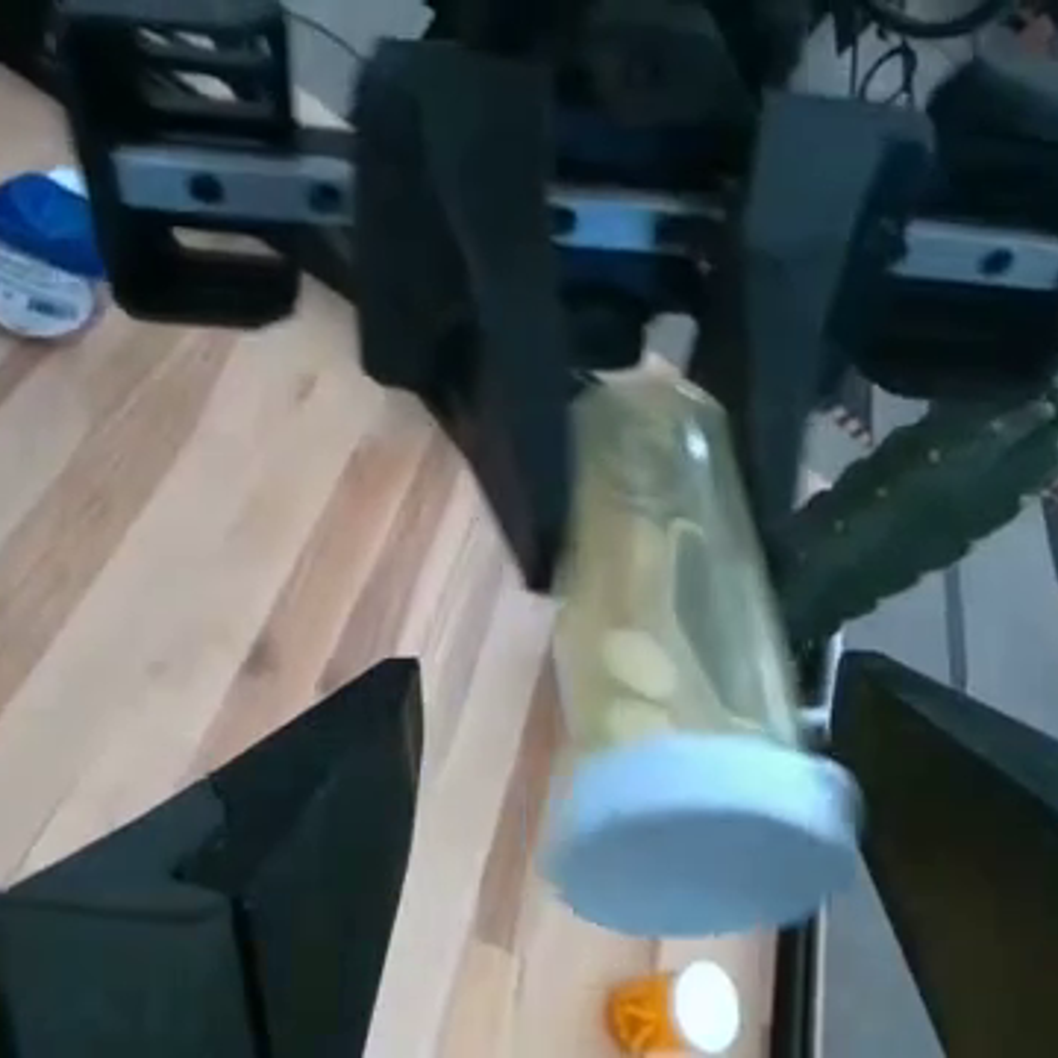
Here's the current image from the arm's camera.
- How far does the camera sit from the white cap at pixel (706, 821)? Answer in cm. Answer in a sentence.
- The distance between the lens and the white cap at pixel (706, 821) is 8cm.
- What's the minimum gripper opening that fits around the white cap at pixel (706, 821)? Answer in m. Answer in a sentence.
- The width of the white cap at pixel (706, 821) is 0.03m.
